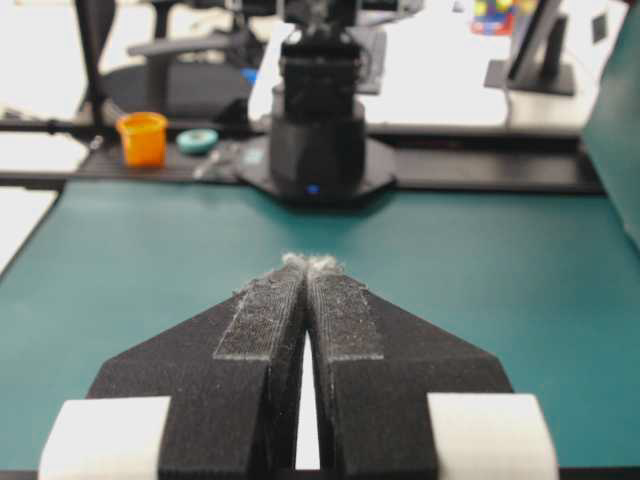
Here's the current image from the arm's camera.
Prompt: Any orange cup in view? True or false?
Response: true

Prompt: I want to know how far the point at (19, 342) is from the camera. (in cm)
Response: 58.7

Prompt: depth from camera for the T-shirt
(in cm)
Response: not in view

